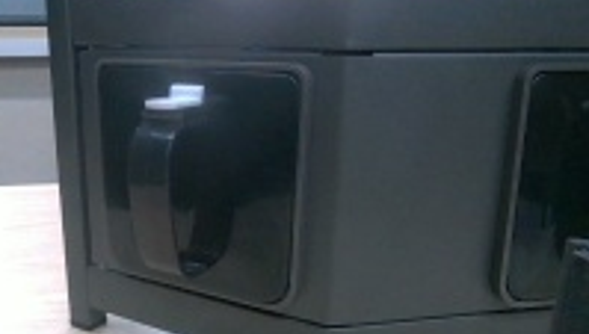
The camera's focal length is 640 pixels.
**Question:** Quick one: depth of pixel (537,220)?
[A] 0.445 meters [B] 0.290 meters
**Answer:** [B]

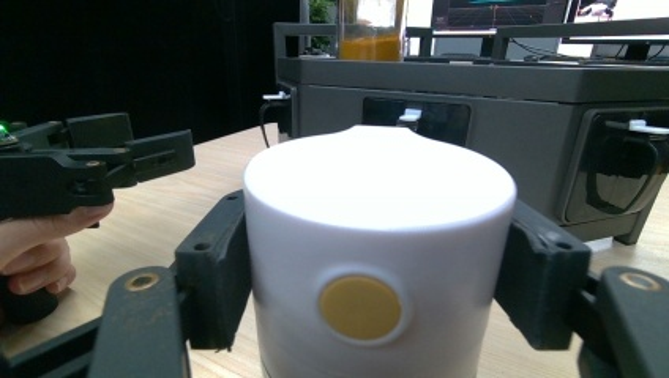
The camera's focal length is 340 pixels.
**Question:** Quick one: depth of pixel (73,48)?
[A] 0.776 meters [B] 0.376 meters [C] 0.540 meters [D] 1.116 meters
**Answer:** [D]

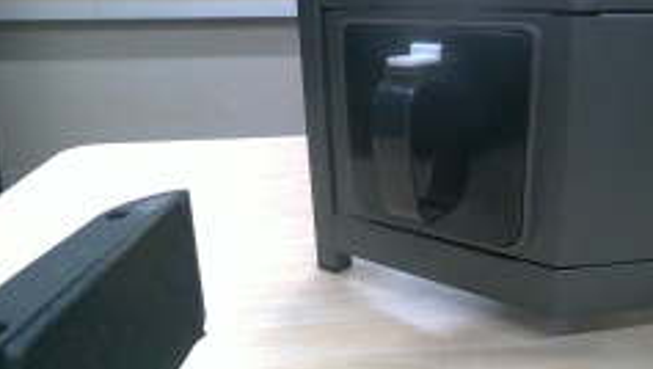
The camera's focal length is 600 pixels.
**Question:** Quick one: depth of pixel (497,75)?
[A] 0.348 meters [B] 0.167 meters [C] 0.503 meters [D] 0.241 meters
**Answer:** [B]

